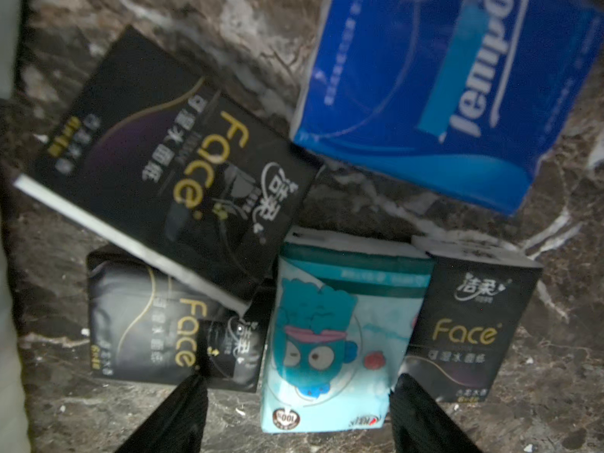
Q: Split the photo with one vertical cut so the blue pack at [449, 100] and the teal-white pack at [328, 338] land in different parts: is the blue pack at [449, 100] in the right or left part?
A: Right
Q: Would moving the gripper left in the camera's view bring it closer to the blue pack at [449, 100]?
A: No
